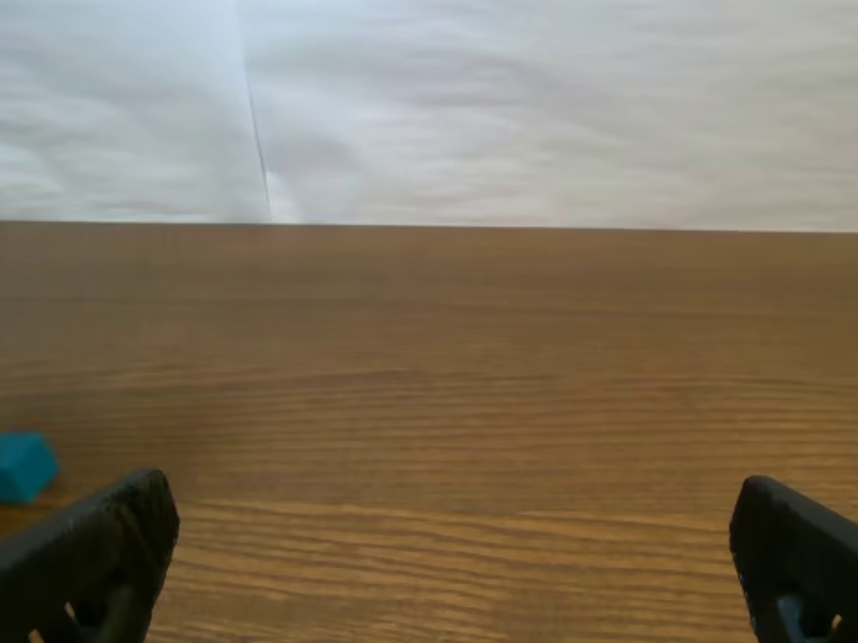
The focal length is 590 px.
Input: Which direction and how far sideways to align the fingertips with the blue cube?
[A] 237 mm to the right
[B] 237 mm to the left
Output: [B] 237 mm to the left
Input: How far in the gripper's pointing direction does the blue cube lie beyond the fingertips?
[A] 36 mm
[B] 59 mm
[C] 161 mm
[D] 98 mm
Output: [C] 161 mm
